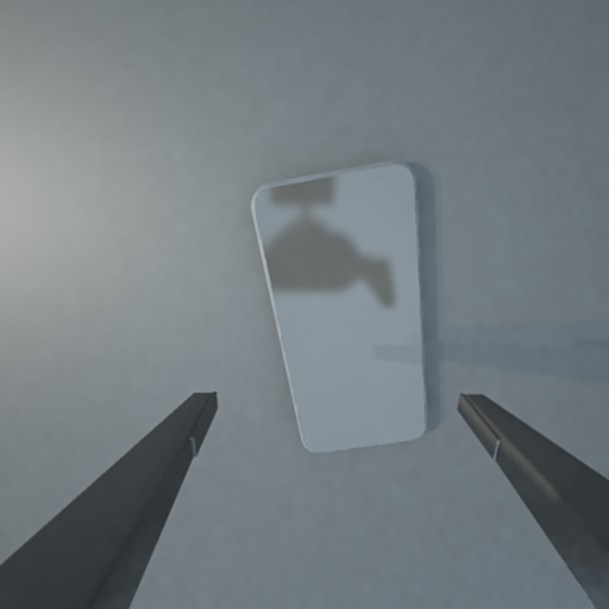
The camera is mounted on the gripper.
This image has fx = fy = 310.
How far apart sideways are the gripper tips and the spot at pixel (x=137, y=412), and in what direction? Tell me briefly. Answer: From here, 10.7 cm left.
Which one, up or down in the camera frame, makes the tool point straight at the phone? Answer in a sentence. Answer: Shift up.
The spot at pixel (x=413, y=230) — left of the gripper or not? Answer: No.
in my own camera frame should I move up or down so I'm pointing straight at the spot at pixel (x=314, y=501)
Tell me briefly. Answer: Down, in the camera frame.
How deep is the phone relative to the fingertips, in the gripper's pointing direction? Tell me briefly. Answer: Looks like 4.9 cm.
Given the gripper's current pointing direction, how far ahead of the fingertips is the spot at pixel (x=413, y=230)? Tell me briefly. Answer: About 4.9 cm.
